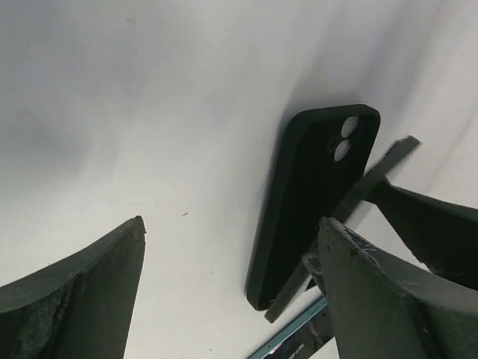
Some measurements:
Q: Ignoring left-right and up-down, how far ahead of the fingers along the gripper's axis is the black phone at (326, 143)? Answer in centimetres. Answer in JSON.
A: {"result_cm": 8.2}
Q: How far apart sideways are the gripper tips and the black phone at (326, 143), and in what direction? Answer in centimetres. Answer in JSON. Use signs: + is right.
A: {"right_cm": 5.7}
